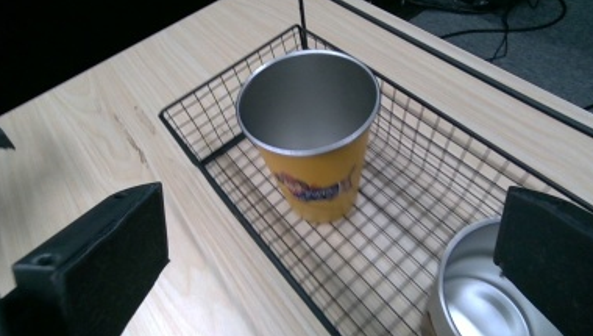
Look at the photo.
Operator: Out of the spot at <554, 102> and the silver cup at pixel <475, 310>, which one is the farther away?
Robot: When the spot at <554, 102> and the silver cup at pixel <475, 310> are compared by camera distance, the farther is the spot at <554, 102>.
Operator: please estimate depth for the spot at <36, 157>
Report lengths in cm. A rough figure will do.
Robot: The camera's distance to the spot at <36, 157> comes out to 37 centimetres.
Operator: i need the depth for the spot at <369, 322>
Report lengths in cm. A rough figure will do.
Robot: The z-distance from the camera to the spot at <369, 322> is 23 centimetres.
